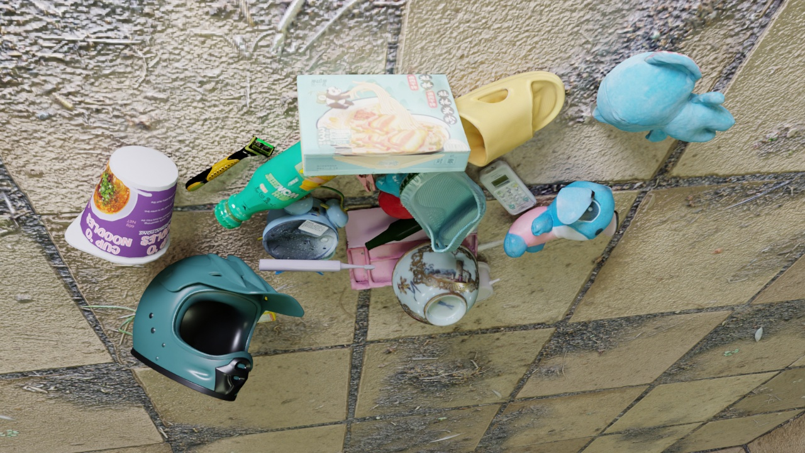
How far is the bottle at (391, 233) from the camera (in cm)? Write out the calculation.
Edge pixels: (366, 247), (416, 221)
True size across the view ~ 9.3 cm
Size in pixels = sqrt((416 - 366)**2 + (247 - 221)**2) = 56 px
Focal length ~ 580 px
Depth = focal length * true size / size in pixels = 580 * 9.3 / 56 = 96.3 cm
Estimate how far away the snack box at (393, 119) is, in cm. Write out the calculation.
Edge pixels: (299, 125), (461, 121)
True size across the view ~ 19.7 cm
Size in pixels = sqrt((461 - 299)**2 + (125 - 121)**2) = 162 px
Depth = focal length * true size / size in pixels = 580 * 19.7 / 162 = 70.5 cm
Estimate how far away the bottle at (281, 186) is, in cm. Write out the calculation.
Edge pixels: (215, 216), (334, 176)
True size across the view ~ 17.6 cm
Size in pixels = sqrt((334 - 215)**2 + (216 - 176)**2) = 126 px
Depth = focal length * true size / size in pixels = 580 * 17.6 / 126 = 81.0 cm
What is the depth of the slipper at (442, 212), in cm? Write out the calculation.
Edge pixels: (400, 200), (486, 200)
True size across the view ~ 12.6 cm
Size in pixels = 486 - 400 = 86 px
Depth = focal length * true size / size in pixels = 580 * 12.6 / 86 = 85.0 cm
